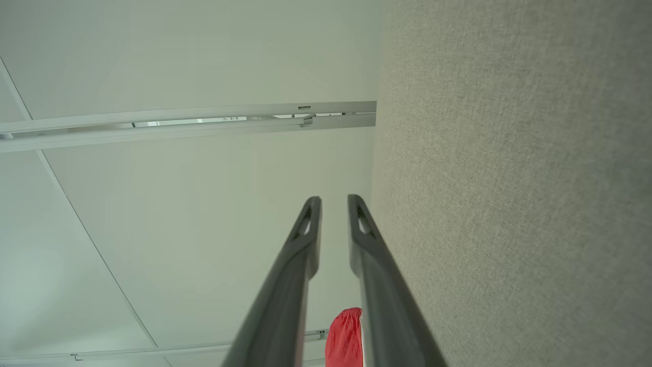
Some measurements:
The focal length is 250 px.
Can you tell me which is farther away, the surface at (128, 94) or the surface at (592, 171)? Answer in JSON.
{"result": "surface at (128, 94)"}
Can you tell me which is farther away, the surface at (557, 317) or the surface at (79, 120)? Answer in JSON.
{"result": "surface at (79, 120)"}
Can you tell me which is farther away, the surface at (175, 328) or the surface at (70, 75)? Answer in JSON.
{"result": "surface at (175, 328)"}
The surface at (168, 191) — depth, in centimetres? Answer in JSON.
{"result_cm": 78.6}
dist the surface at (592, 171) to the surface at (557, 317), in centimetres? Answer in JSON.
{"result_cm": 7.8}
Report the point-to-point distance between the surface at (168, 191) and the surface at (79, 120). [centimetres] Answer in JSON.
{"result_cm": 29.9}
